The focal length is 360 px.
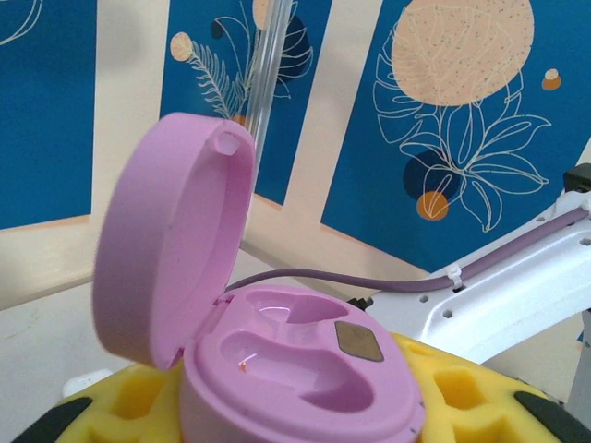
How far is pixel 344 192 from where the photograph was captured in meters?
0.828

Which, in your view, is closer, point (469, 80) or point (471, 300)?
point (471, 300)

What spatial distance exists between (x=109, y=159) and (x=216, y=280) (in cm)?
63.8

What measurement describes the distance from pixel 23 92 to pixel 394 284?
551mm

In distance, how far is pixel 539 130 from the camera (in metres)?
0.612

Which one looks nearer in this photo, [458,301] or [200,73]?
[458,301]

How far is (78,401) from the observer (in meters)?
0.061

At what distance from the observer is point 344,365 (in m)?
0.062

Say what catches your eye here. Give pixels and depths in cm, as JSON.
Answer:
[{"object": "open purple case", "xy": [295, 370], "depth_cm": 6.4}]

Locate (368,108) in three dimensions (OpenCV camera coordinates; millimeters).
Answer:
(153, -237, 763)

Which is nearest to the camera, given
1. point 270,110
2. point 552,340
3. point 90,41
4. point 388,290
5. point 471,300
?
point 471,300

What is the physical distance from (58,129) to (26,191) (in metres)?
0.105

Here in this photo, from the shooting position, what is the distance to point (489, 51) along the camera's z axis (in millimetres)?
632

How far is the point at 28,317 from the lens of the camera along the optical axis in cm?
55.6

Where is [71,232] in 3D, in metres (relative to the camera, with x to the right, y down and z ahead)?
(-0.390, 0.019, 0.626)

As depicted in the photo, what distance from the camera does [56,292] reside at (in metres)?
0.645

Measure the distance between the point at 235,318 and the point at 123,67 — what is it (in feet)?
2.128

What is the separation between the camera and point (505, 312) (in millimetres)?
214
